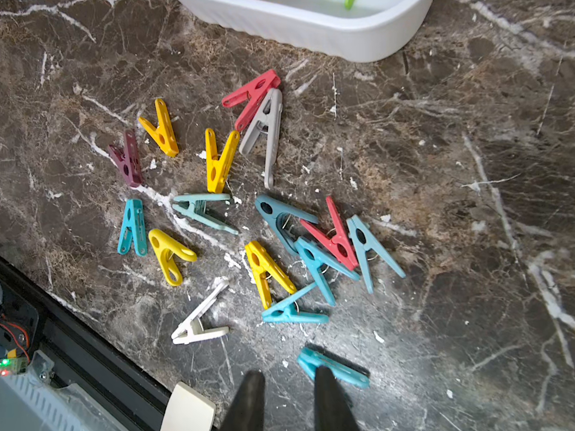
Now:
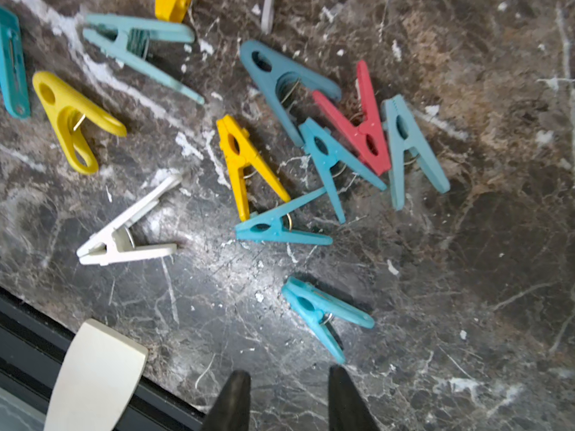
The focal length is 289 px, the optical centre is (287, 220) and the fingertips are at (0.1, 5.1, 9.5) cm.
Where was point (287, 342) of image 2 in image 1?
[309, 400]
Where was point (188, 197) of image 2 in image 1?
[234, 294]
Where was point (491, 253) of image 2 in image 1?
[458, 321]
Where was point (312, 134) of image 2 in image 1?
[302, 247]
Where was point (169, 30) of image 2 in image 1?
[216, 197]
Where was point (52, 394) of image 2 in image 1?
out of view
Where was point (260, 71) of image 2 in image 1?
[266, 213]
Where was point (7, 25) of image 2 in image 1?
[137, 207]
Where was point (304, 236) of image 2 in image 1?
[308, 317]
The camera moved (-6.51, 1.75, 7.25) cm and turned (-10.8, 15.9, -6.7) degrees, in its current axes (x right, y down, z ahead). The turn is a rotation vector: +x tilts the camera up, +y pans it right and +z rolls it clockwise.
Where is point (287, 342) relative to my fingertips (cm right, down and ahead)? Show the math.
Same point in image 1: (309, 400)
Lens distortion: small
Without the rotation = (309, 400) rotated by (10.8, -15.9, 6.7) degrees = (213, 332)
Disparity in x = 213 − 287 = -74 px
Pixels from centre = 213 − 287 = -74 px
Depth = (focal length × move right − pixels from centre × move ahead) ÷ disparity = (289 × (-6.51) − (-74) × 7.25) ÷ (-74) = (-1881.39 − (-536.5)) ÷ (-74) = -1344.89 ÷ (-74) = 18.2 cm
Right of the camera ≈ 0.0 cm
Down from the camera ≈ 7.1 cm
From the fingertips = (right, down, depth) − fingertips = (0.0, 7.1, 18.2) − (0.1, 5.1, 9.5) = (-0.1, 2.0, 8.7) cm
Between the fingers? no
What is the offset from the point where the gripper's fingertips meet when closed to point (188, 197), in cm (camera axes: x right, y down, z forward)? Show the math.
Same point in image 1: (234, 294)
Lens distortion: small
Without the rotation = (234, 294) rotated by (10.8, -15.9, 6.7) degrees = (141, 230)
Disparity in x = 141 − 188 = -47 px
Pixels from centre = 141 − 287 = -146 px
Depth = (focal length × move right − pixels from centre × move ahead) ÷ disparity = (289 × (-6.51) − (-146) × 7.25) ÷ (-47) = (-1881.39 − (-1058.5)) ÷ (-47) = -822.89 ÷ (-47) = 17.5 cm
Right of the camera = (x − centre x) × depth ÷ focal length = (188 − 287) × 17.5 ÷ 289 = -6.0 cm
Down from the camera = (y − centre y) × depth ÷ focal length = (197 − 220) × 17.5 ÷ 289 = -1.4 cm
From the fingertips = (right, down, depth) − fingertips = (-6.0, -1.4, 17.5) − (0.1, 5.1, 9.5) = (-6.1, -6.5, 8.0) cm
Between the fingers? no
